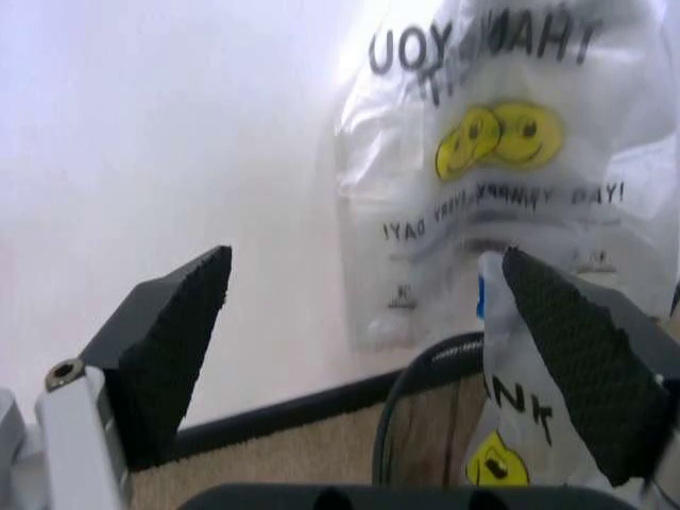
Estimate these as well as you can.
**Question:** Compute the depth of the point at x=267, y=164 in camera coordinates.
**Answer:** 39.2 cm.

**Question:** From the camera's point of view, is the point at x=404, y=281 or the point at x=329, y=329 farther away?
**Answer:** The point at x=329, y=329.

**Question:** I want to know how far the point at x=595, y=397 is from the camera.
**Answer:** 8.5 cm.

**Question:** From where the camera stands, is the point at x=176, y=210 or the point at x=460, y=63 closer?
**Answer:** The point at x=460, y=63.

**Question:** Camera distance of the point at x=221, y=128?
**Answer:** 36.5 cm.

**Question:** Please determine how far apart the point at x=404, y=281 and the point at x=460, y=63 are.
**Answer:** 18.1 cm.

